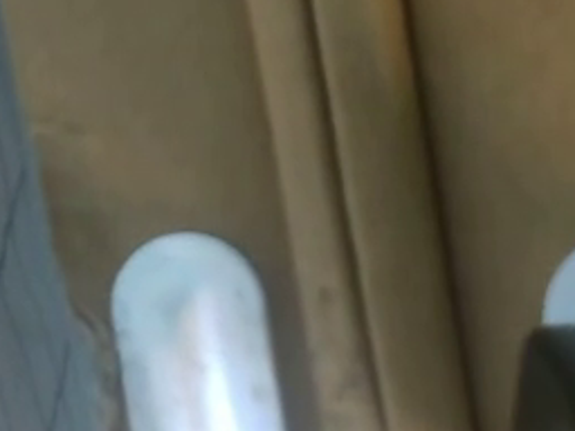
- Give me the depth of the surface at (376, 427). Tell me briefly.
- Somewhere near 13.6 cm.
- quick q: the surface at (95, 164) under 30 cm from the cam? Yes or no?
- yes
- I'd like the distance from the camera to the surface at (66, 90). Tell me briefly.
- About 13.5 cm.
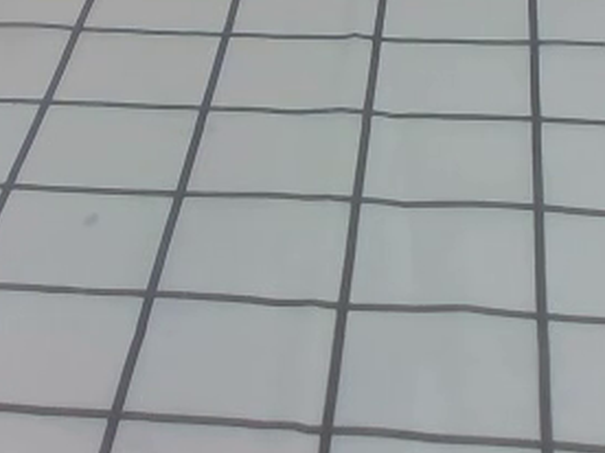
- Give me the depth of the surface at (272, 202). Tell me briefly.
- Somewhere near 35.1 cm.
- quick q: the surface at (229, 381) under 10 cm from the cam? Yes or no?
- no
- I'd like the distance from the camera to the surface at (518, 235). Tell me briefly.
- About 33.7 cm.
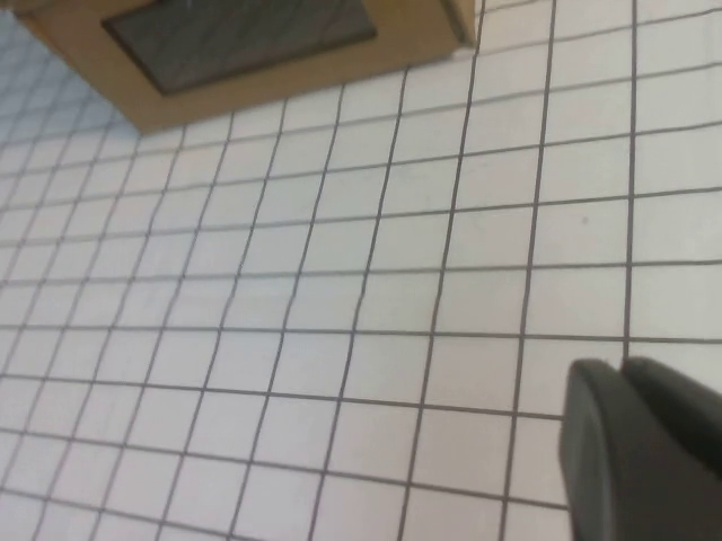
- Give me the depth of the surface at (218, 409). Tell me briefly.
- Somewhere near 41.0 cm.
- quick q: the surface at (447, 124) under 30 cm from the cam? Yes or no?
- no
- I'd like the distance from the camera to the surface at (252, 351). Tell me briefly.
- About 41.9 cm.
